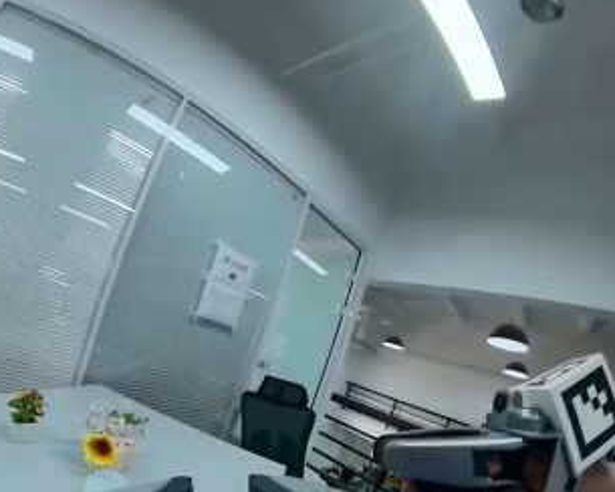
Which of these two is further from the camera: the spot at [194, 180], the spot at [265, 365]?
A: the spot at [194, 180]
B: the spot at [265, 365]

B

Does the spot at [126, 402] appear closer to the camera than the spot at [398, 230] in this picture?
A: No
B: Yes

B

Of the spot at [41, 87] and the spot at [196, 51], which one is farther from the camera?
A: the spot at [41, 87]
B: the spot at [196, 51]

B

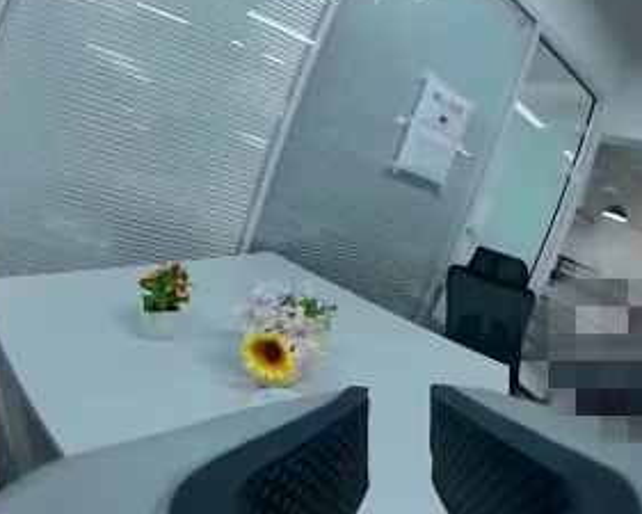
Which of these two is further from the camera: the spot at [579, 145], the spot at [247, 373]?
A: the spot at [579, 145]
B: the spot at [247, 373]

A

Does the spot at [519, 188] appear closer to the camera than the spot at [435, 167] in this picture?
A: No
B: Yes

A

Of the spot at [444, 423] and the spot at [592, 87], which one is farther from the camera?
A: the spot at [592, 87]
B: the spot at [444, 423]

A

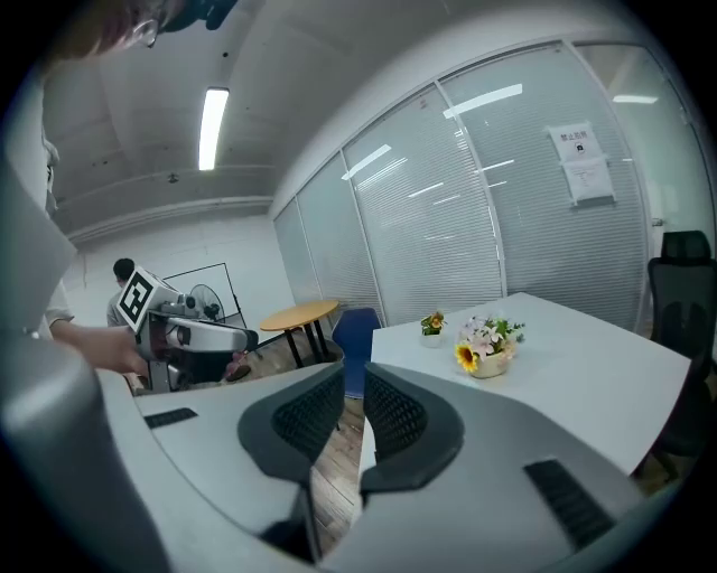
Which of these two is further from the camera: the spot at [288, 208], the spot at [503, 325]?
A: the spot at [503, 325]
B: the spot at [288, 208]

B

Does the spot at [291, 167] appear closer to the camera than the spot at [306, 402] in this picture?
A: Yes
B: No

B

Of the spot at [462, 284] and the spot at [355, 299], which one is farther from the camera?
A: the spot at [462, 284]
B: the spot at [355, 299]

B

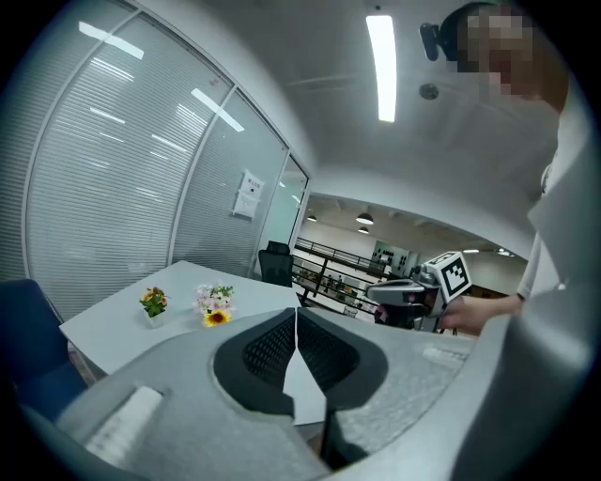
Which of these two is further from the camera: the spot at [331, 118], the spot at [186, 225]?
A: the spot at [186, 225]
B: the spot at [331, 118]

B

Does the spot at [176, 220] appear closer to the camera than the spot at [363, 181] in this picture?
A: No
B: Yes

B

